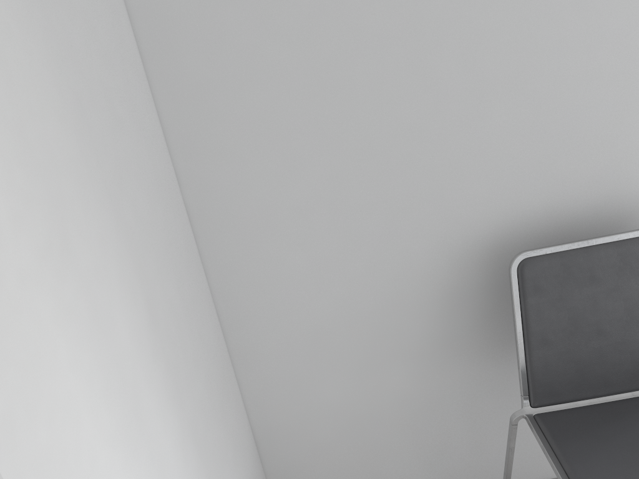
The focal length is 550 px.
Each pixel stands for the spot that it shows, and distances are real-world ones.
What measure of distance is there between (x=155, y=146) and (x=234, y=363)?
61cm

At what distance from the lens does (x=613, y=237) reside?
1.23m

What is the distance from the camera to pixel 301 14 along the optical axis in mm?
1139

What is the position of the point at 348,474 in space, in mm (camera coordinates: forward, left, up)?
(1589, -83, -680)

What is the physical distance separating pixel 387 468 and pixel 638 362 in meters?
0.73

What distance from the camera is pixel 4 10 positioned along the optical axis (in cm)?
65

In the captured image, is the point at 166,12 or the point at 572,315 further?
the point at 572,315

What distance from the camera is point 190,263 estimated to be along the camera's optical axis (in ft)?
4.05

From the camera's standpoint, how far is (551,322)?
125 cm

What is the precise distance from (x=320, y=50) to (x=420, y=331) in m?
0.73

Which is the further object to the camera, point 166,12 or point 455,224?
point 455,224

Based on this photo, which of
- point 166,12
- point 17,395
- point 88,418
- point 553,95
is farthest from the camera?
point 553,95

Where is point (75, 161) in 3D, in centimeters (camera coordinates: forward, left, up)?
(76, 34, 10)

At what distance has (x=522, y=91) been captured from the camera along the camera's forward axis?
121 cm

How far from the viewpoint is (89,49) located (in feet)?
2.92

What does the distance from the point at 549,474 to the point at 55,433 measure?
1479 mm

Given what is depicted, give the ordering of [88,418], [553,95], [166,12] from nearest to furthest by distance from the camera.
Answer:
[88,418], [166,12], [553,95]

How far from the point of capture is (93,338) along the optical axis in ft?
2.35

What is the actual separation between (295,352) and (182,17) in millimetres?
835

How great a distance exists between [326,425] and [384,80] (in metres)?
0.92

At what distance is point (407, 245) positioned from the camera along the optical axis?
1.34 m

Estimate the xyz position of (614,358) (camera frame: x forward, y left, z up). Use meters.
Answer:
(1.26, -0.67, -0.27)

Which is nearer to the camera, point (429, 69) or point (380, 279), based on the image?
point (429, 69)
